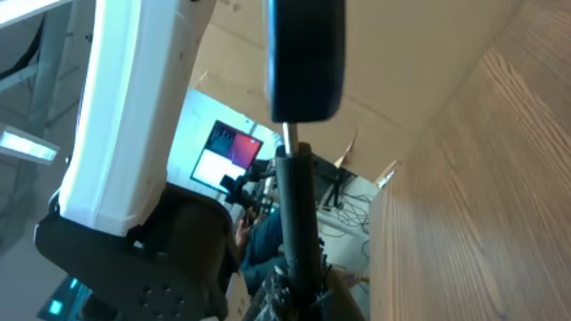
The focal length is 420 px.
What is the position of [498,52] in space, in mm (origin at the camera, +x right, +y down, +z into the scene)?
(362, -182, 679)

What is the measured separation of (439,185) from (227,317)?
1.472ft

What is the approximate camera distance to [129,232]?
1.018 ft

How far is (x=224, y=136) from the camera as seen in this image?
128.76 inches

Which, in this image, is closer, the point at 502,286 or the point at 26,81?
the point at 502,286

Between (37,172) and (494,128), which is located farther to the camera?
(37,172)

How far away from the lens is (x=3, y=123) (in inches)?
146.71

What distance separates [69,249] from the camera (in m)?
0.307

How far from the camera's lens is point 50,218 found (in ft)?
1.007

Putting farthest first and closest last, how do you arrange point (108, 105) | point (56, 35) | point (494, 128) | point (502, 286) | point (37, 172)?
1. point (37, 172)
2. point (56, 35)
3. point (494, 128)
4. point (502, 286)
5. point (108, 105)

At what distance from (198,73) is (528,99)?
0.615 metres

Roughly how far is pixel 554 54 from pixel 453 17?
22.3 centimetres

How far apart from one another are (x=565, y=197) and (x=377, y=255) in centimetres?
40.9

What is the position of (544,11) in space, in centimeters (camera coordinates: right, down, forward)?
(39.9, -23.0, 60.5)

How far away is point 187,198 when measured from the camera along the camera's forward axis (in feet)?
1.175

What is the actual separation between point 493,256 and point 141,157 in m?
0.407

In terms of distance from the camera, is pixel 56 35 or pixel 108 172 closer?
pixel 108 172

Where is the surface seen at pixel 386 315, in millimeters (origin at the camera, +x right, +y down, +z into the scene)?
(157, 238, 656)

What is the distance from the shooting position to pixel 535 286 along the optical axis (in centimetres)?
40.6

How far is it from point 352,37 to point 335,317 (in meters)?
0.758

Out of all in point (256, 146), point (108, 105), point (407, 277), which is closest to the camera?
point (108, 105)

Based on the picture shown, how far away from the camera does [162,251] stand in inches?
12.30

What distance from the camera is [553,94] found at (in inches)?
19.75
